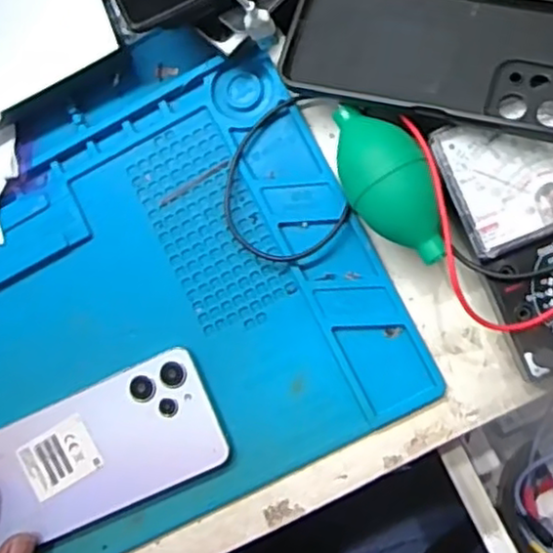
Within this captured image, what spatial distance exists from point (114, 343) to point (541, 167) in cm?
28.4

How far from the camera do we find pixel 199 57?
445mm

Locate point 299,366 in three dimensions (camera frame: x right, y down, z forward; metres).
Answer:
(0.014, 0.055, 0.424)

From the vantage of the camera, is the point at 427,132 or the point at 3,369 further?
the point at 3,369

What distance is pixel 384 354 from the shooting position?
1.353 feet

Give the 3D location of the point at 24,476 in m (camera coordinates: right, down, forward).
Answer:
(-0.158, 0.126, 0.439)

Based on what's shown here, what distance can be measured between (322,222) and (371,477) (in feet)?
0.513

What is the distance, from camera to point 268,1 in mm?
408

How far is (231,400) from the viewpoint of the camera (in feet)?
1.416

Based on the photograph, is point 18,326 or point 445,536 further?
point 445,536

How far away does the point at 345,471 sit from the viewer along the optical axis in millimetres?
417

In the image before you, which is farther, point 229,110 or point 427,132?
point 229,110

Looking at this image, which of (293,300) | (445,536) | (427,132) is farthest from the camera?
(445,536)

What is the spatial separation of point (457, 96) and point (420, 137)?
29 millimetres

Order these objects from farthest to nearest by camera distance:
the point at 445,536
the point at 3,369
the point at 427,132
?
1. the point at 445,536
2. the point at 3,369
3. the point at 427,132

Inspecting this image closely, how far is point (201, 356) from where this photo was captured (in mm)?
435

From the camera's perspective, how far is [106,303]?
45.2 centimetres

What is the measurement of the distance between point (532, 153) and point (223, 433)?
0.796 feet

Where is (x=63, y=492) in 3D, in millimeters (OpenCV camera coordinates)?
(-134, 136, 438)

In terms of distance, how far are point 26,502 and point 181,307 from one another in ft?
0.518

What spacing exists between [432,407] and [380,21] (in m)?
0.231

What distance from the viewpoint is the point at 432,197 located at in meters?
0.375

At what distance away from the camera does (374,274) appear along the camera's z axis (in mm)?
413
